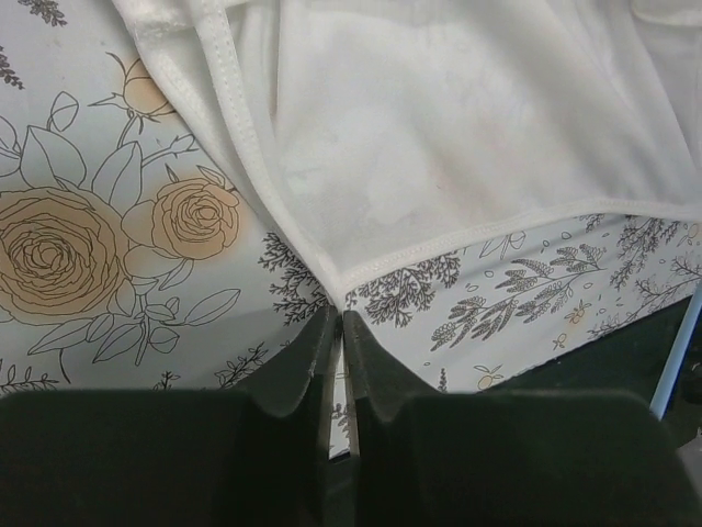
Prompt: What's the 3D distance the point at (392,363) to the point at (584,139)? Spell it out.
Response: six inches

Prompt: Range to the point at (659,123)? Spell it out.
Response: eight inches

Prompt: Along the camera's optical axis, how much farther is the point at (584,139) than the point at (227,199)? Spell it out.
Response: two inches

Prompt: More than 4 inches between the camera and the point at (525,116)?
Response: yes

